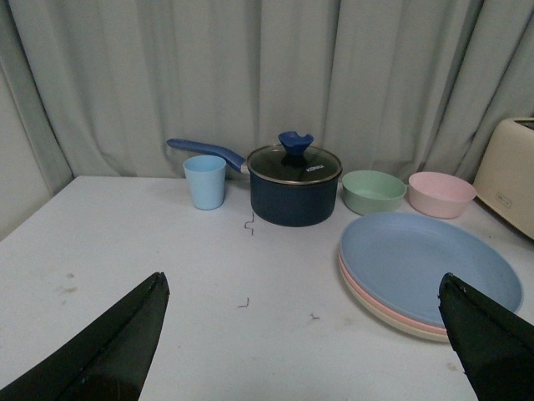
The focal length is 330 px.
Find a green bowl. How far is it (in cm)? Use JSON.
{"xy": [371, 184], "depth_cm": 67.6}
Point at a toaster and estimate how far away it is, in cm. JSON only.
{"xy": [503, 184], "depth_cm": 59.5}
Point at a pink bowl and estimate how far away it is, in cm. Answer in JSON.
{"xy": [436, 204], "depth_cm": 59.6}
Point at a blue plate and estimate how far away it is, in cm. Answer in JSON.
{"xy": [399, 255], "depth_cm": 50.0}
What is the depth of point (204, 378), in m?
0.339
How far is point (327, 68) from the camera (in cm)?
57.5
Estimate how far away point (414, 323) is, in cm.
36.0
